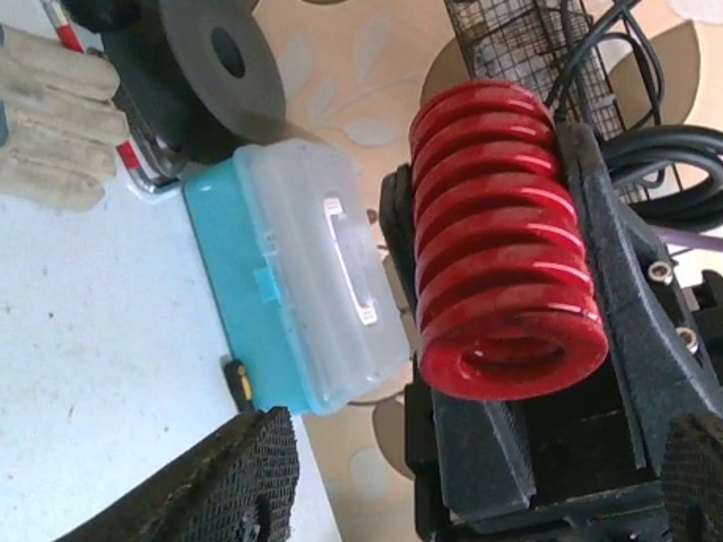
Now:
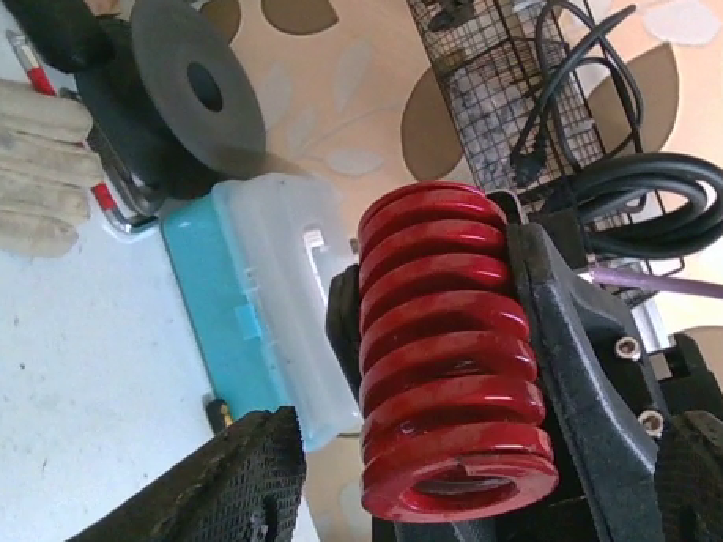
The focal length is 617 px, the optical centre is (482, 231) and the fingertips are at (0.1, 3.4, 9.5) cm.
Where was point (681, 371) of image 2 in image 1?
[709, 304]
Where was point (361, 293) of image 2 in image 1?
[414, 187]
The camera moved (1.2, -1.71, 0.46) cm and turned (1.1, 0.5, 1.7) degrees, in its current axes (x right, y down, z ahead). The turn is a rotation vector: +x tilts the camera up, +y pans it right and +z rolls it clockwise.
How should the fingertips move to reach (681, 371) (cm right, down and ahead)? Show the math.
In image 1: (709, 304)
Lens distortion: small
Without the rotation = (709, 304) rotated by (-1.1, -0.5, -1.7) degrees = (706, 309)
Parallax in y = 309 - 371 = -62 px
Pixels from centre = 309 - 231 = 78 px
Depth = (focal length * move down - pixels from centre * move ahead) / parallax = (617 * (-1.71) - 78 * 0.46) / (-62) = (-1055.07 - 35.88) / (-62) = -1090.95 / (-62) = 17.6 cm
Right of the camera = (x - centre x) * depth / focal length = (681 - 482) * 17.6 / 617 = 5.7 cm
Down from the camera = (y - centre y) * depth / focal length = (371 - 231) * 17.6 / 617 = 4.0 cm
From the fingertips = (right, down, depth) - fingertips = (5.7, 4.0, 17.6) - (0.1, 3.4, 9.5) = (5.6, 0.6, 8.1) cm
Would the fingertips close on that exact spot? no
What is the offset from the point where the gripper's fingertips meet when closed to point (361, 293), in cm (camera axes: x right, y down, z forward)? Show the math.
In image 1: (414, 187)
Lens distortion: small
Without the rotation = (414, 187) rotated by (-1.1, -0.5, -1.7) degrees = (408, 201)
Parallax in y = 201 - 293 = -92 px
Pixels from centre = 201 - 231 = -30 px
Depth = (focal length * move down - pixels from centre * move ahead) / parallax = (617 * (-1.71) - (-30) * 0.46) / (-92) = (-1055.07 - (-13.8)) / (-92) = -1041.27 / (-92) = 11.3 cm
Right of the camera = (x - centre x) * depth / focal length = (361 - 482) * 11.3 / 617 = -2.2 cm
Down from the camera = (y - centre y) * depth / focal length = (293 - 231) * 11.3 / 617 = 1.1 cm
From the fingertips = (right, down, depth) - fingertips = (-2.2, 1.1, 11.3) - (0.1, 3.4, 9.5) = (-2.3, -2.3, 1.8) cm
Would the fingertips close on that exact spot? no
